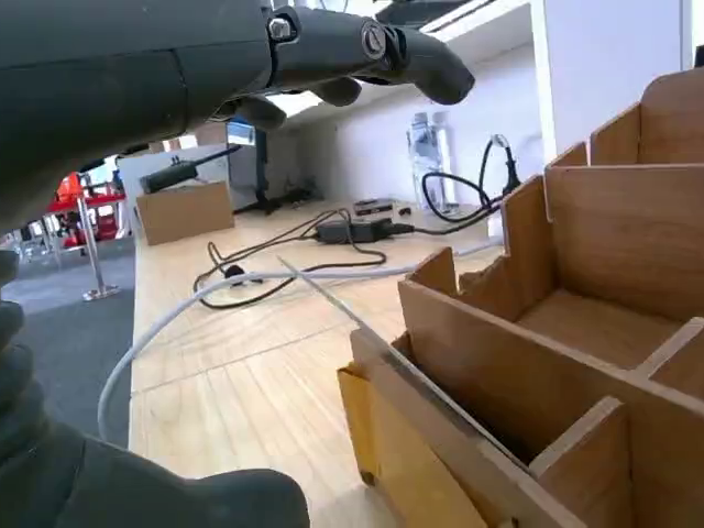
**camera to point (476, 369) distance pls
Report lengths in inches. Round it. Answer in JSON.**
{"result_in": 5}

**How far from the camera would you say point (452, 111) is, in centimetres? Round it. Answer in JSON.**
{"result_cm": 79}

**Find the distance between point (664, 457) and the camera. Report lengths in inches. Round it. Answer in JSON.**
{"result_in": 3}

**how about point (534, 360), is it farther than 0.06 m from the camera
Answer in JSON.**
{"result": true}

